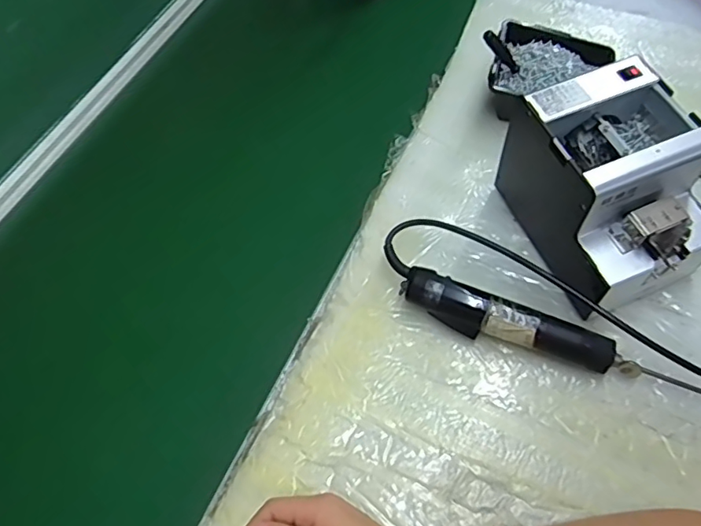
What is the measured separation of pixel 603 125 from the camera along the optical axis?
18.96 inches

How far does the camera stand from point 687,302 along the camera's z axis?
1.722 ft

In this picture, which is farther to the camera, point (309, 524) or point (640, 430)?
point (640, 430)

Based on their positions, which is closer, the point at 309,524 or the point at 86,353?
the point at 309,524

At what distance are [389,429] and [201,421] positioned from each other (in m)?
0.40

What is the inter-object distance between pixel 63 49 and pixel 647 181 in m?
0.84

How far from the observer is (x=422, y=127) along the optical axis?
671 mm

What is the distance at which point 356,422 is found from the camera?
19.63 inches

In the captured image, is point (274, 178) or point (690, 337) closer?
point (690, 337)

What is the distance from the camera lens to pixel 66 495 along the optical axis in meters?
0.71

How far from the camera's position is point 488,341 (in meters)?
0.52

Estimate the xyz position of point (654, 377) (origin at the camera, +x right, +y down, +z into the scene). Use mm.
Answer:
(277, 104, 483)

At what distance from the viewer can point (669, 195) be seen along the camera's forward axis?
1.616 feet

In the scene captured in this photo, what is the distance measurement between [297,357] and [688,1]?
0.73 meters

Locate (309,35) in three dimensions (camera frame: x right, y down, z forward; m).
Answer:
(-0.062, -0.350, 0.848)

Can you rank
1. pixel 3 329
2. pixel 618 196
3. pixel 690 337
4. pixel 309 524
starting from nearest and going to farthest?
pixel 309 524
pixel 618 196
pixel 690 337
pixel 3 329

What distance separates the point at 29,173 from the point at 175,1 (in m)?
0.36

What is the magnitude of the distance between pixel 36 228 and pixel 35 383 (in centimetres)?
19.8

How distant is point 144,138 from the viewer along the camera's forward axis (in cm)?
76.2

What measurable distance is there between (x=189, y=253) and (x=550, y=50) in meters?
0.55

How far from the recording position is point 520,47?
2.146 ft

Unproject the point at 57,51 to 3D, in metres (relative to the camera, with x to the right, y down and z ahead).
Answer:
(-0.443, -0.321, 0.854)

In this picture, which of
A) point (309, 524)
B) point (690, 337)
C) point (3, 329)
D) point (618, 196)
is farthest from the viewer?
point (3, 329)
